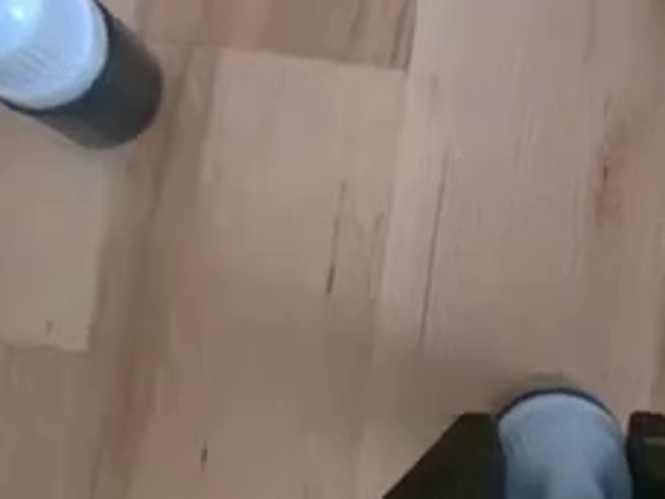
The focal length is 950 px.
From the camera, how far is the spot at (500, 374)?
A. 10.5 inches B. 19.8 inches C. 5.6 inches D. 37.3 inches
C
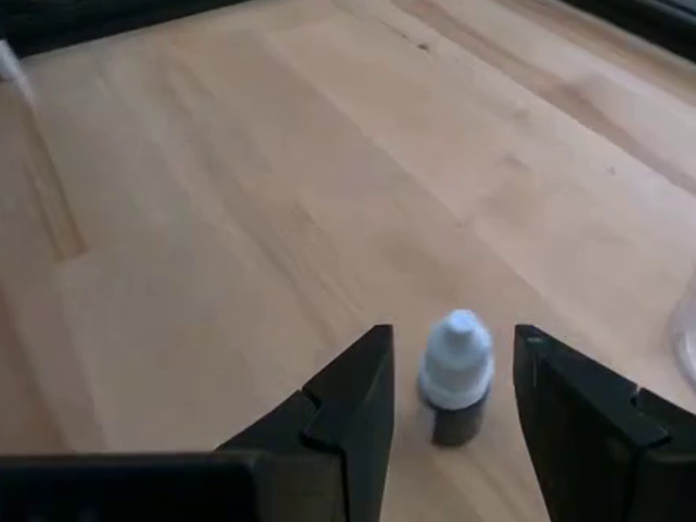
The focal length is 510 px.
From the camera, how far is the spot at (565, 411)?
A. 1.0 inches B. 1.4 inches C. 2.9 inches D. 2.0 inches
C
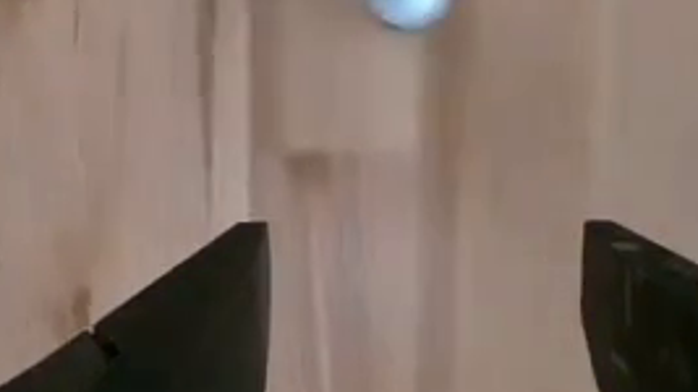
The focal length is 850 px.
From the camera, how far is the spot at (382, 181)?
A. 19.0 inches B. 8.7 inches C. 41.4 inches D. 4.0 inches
B
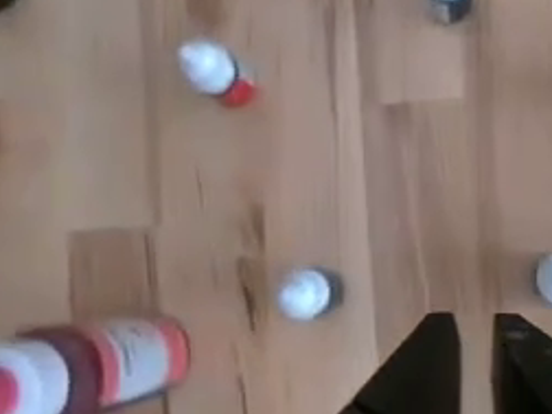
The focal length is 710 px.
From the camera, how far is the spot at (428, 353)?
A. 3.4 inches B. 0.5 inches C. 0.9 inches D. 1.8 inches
A
